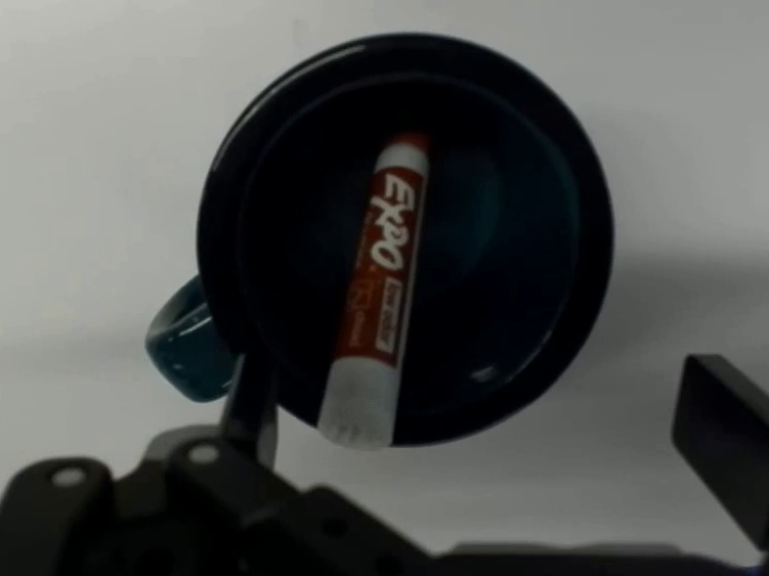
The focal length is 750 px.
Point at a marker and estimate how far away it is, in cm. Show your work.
Position in the image: (382, 269)
Opposite edges: (349, 284), (410, 294)
Apparent size = sqrt((410 - 349)^2 + (294 - 284)^2) = 62 px
True size ≈ 1.6 cm
Distance = focal length * true size / apparent size = 750 * 1.6 / 62 = 19.4 cm
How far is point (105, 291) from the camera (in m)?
0.281
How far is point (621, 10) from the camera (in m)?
0.253
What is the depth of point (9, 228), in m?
0.273
